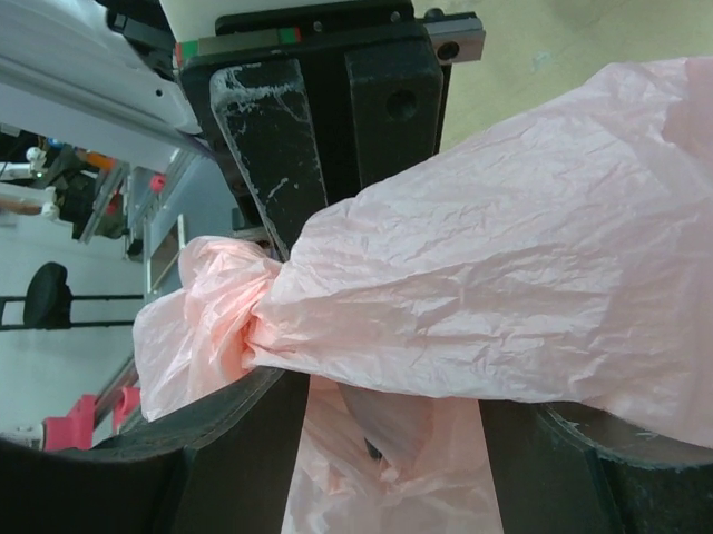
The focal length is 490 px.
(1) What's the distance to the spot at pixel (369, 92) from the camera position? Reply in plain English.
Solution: Along the camera's viewing axis, the spot at pixel (369, 92) is 10.9 cm out.
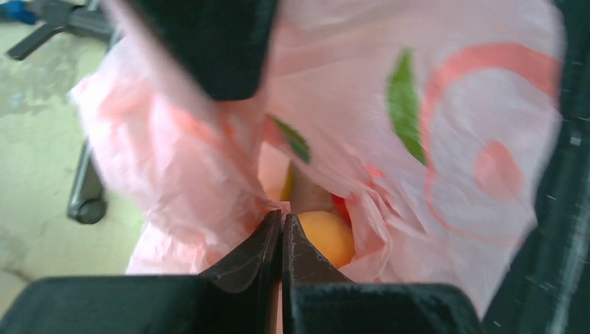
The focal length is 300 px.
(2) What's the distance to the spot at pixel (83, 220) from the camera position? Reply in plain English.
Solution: Along the camera's viewing axis, the spot at pixel (83, 220) is 27.4 cm out.
